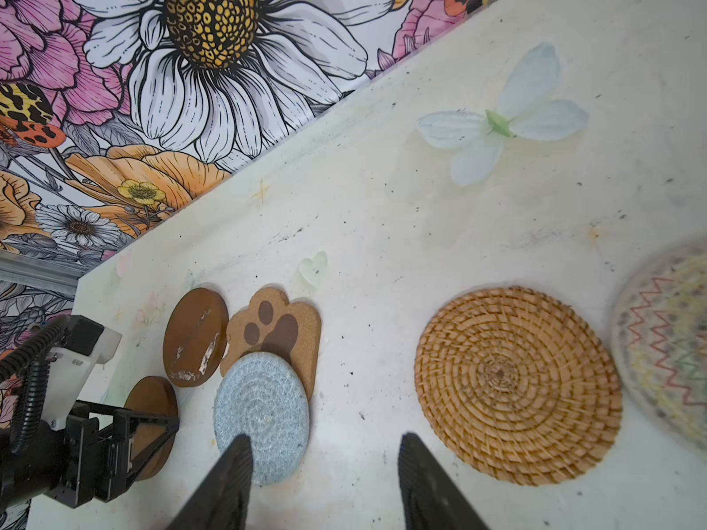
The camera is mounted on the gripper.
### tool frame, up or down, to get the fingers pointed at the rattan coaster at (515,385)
Down.

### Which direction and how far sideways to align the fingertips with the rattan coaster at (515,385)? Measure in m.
Right by 0.117 m.

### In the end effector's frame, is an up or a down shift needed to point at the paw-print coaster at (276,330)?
Down.

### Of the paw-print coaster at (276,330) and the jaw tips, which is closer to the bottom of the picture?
The jaw tips.

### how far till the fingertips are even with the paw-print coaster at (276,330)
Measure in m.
Around 0.177 m.

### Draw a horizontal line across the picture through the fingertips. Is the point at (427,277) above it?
Yes.

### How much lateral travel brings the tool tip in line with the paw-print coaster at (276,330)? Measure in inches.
Left by 1.7 in.

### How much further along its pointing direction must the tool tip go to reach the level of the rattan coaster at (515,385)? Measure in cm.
Around 7.1 cm.

